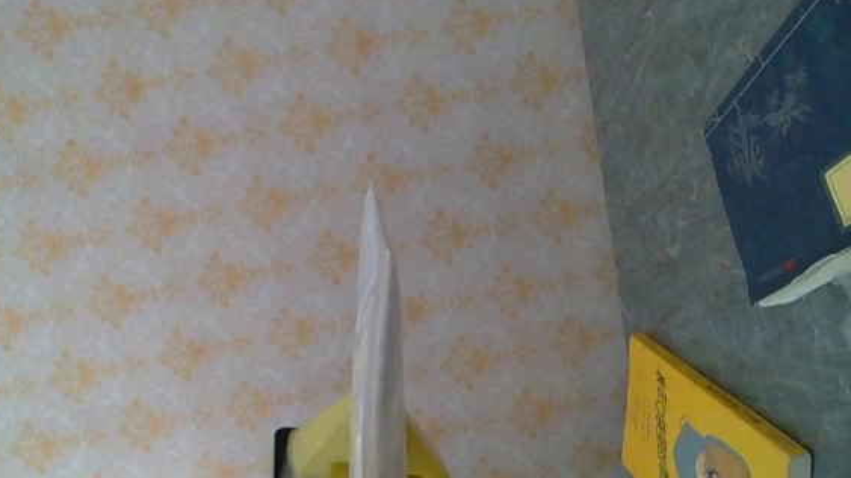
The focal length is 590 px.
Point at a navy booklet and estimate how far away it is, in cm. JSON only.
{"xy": [779, 135], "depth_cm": 32.7}
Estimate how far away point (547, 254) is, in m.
0.65
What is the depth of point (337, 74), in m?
0.61
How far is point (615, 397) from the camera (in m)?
0.67
